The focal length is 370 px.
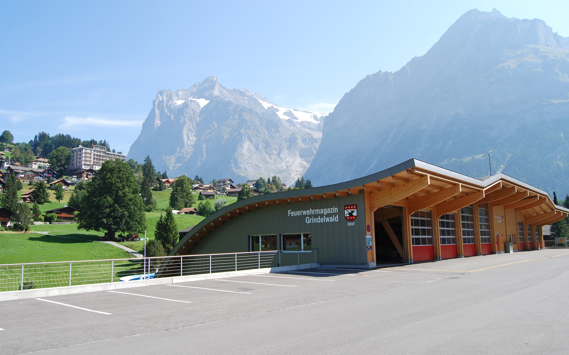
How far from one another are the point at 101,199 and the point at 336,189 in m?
51.3

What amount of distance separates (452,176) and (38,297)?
64.8ft

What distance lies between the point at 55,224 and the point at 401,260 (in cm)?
7850

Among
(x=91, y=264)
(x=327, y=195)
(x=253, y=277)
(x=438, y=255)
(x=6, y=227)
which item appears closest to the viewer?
(x=253, y=277)

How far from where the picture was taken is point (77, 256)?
49305 mm

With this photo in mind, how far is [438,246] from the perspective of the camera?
25525 mm

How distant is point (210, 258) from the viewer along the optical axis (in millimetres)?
16690

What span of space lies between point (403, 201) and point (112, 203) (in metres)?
52.1

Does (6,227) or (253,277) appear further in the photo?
(6,227)

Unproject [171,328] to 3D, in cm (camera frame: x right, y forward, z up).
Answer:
(-210, 685, -281)

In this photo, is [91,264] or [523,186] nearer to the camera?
[523,186]

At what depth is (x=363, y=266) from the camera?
1963 cm

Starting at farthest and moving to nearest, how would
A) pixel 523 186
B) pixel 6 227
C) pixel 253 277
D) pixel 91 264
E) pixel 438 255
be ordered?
pixel 6 227 → pixel 91 264 → pixel 523 186 → pixel 438 255 → pixel 253 277

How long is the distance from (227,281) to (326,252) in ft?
26.6

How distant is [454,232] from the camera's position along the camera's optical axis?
28633 millimetres

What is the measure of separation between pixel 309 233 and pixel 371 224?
407cm

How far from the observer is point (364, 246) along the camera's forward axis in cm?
1975

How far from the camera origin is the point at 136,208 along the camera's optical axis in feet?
208

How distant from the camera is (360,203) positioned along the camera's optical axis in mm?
20150

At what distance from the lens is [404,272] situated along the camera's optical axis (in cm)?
1718

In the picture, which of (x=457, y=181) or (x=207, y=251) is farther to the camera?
(x=207, y=251)

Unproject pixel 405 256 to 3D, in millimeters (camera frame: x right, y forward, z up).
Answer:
(7597, 23031, -4978)

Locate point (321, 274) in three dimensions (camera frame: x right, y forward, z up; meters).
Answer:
(1.73, 17.00, -4.51)
